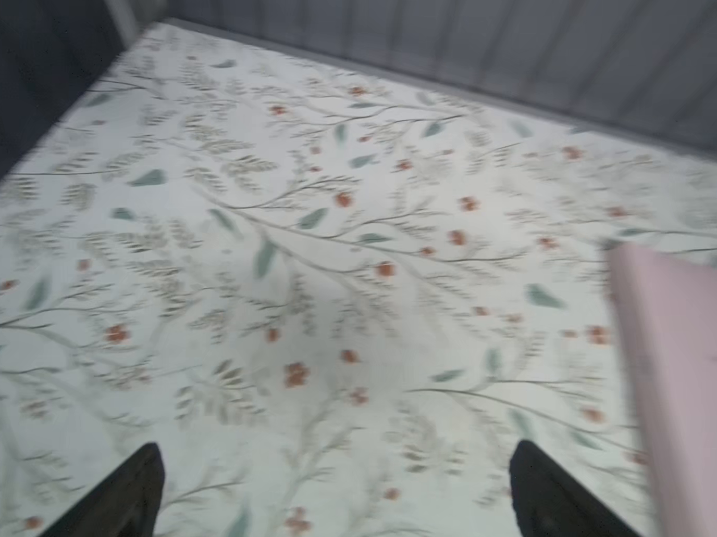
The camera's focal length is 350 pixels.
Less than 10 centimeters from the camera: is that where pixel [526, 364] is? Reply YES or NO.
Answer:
NO
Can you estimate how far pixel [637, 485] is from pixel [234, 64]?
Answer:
The real-world distance between pixel [234, 64] and pixel [637, 485] is approximately 49.3 centimeters.
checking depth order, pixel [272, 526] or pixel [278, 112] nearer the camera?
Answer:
Of pixel [278, 112] and pixel [272, 526], the one nearer the lens is pixel [272, 526].
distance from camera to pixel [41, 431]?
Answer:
Seen from the camera, pixel [41, 431] lies at a depth of 20.3 centimeters.
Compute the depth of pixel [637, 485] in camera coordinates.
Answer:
Along the camera's viewing axis, pixel [637, 485] is 23.8 centimeters out.
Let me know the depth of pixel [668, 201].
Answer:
The distance from the camera to pixel [668, 201] comes out to 37.2 centimeters.
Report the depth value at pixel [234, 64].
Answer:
Pixel [234, 64] sits 38.7 centimeters from the camera.
